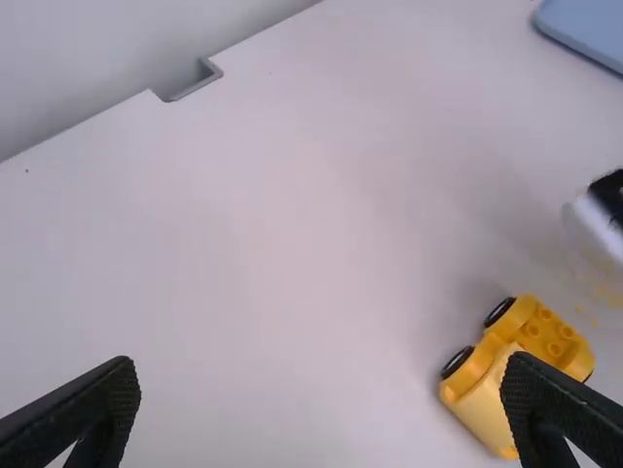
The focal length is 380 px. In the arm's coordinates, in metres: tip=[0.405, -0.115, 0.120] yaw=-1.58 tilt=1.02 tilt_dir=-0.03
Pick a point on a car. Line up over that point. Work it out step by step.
Car: at (520, 326)
Going straight down, the gripper lands at: (316, 434)
Offset right in the picture ≈ 0.126 m
Offset up in the picture ≈ 0.056 m
Picture right, in the arm's axes = (cos(yaw), sin(yaw)) = (cos(-1.58), sin(-1.58)) = (-0.009, -1.000)
Picture up, in the arm's axes = (-sin(yaw), cos(yaw)) = (1.000, -0.009)
Move = offset right * picture right + offset up * picture up = 0.126 * (-0.009, -1.000) + 0.056 * (1.000, -0.009) = (0.055, -0.127) m
Target = tip + move = (0.405, -0.115) + (0.055, -0.127) = (0.460, -0.242) m
Distance to move = sqrt(0.055^2 + (-0.127)^2) = 0.138 m
Already lined up (within 0.02 m)? 0.138 >= 0.02, so no
